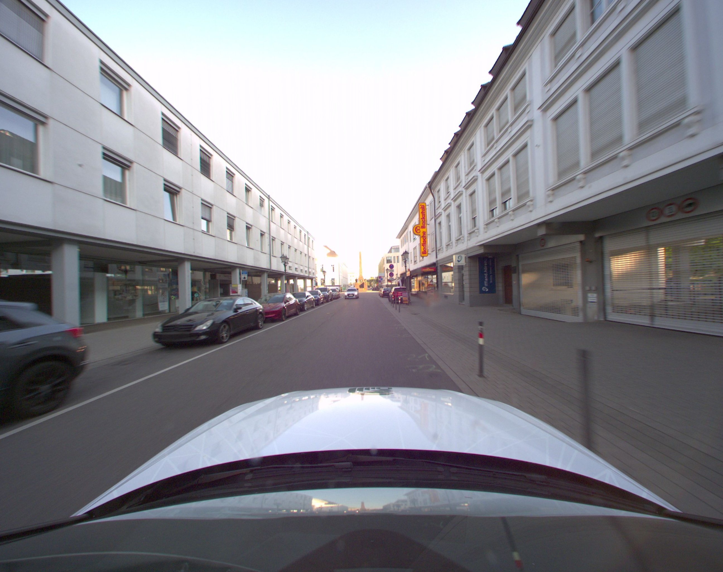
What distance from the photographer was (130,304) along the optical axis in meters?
17.9

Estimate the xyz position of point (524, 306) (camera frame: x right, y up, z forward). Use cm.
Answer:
(898, -125, 1540)

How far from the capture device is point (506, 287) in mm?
17507

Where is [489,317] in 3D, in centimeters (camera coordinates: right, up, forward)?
(558, -149, 1228)

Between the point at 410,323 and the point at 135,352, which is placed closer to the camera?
the point at 135,352

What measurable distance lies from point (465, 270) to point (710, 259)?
12021mm

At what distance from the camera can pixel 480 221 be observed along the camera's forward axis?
15912 millimetres

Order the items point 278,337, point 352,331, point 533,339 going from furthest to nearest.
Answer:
point 352,331, point 278,337, point 533,339

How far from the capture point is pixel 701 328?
7.02 metres

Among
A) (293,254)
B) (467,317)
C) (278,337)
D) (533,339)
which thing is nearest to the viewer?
(533,339)

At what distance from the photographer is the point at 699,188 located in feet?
22.4

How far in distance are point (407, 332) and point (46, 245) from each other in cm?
1330

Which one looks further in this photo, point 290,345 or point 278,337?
point 278,337

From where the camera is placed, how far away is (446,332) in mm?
9187

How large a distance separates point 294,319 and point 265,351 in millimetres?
7850

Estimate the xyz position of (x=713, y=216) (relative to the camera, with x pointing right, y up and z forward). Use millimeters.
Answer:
(8605, 1671, 6707)

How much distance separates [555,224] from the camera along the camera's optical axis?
1019cm

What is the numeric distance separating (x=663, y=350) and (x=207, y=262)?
72.2 feet

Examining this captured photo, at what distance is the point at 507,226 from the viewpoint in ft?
42.2

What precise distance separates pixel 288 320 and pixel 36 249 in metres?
10.4

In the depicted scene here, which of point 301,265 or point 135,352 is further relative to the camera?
point 301,265

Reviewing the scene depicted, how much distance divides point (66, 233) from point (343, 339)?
34.5 ft

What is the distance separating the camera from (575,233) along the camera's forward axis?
10450mm
